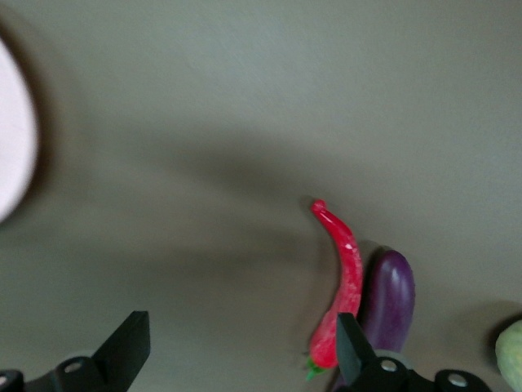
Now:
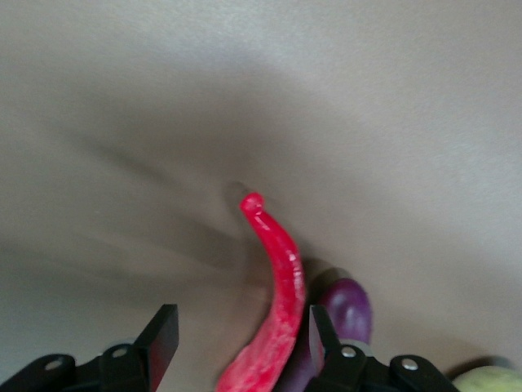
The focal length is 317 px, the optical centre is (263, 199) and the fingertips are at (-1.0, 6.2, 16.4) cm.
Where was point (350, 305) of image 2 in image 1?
[394, 266]
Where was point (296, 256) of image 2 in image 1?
[352, 236]
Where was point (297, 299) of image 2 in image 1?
[357, 265]
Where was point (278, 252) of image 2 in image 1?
[339, 235]
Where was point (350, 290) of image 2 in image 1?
[393, 257]
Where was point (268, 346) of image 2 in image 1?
[343, 302]
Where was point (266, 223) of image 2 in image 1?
[329, 218]
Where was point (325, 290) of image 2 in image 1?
[376, 260]
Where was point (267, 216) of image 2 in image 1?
[330, 213]
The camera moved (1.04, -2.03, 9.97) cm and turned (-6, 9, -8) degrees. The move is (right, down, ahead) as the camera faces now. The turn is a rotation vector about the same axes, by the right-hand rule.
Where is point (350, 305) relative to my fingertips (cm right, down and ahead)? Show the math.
Match in image 1: (394, 266)
Lens distortion: small
With the camera's turn undone = (394, 266) rotated by (6, -9, 8) degrees = (330, 243)
Parallax in y = 243 - 305 = -62 px
Pixels from centre = 243 - 199 = 44 px
Depth = (focal length · move down - pixels from centre · move ahead) / parallax = (317 · (-2.03) - 44 · 9.97) / (-62) = (-643.51 - 438.68) / (-62) = -1082.19 / (-62) = 17.5 cm
Right of the camera = (x - centre x) · depth / focal length = (350 - 263) · 17.5 / 317 = 4.8 cm
Down from the camera = (y - centre y) · depth / focal length = (305 - 199) · 17.5 / 317 = 5.9 cm
From the fingertips = (right, down, depth) - fingertips = (4.8, 5.9, 17.5) - (-1.0, 6.2, 16.4) = (5.8, -0.3, 1.1) cm
Is that point where the fingertips would close? no
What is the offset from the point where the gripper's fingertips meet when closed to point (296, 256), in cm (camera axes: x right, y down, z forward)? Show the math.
Match in image 1: (352, 236)
Lens distortion: small
With the camera's turn undone = (352, 236) rotated by (6, -9, 8) degrees = (296, 210)
Parallax in y = 210 - 256 = -46 px
Pixels from centre = 210 - 199 = 11 px
Depth = (focal length · move down - pixels from centre · move ahead) / parallax = (317 · (-2.03) - 11 · 9.97) / (-46) = (-643.51 - 109.67) / (-46) = -753.18 / (-46) = 16.4 cm
Right of the camera = (x - centre x) · depth / focal length = (296 - 263) · 16.4 / 317 = 1.7 cm
Down from the camera = (y - centre y) · depth / focal length = (256 - 199) · 16.4 / 317 = 2.9 cm
From the fingertips = (right, down, depth) - fingertips = (1.7, 2.9, 16.4) - (-1.0, 6.2, 16.4) = (2.7, -3.3, 0.0) cm
Is that point where the fingertips would close? no
